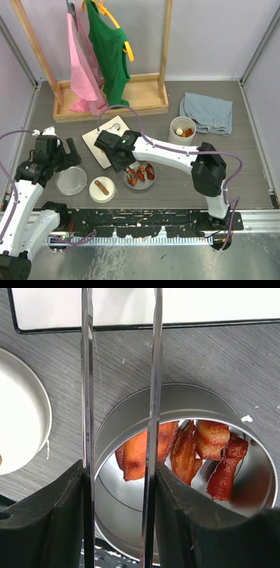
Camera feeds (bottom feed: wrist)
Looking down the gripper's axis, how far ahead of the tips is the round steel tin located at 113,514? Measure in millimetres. 21 mm
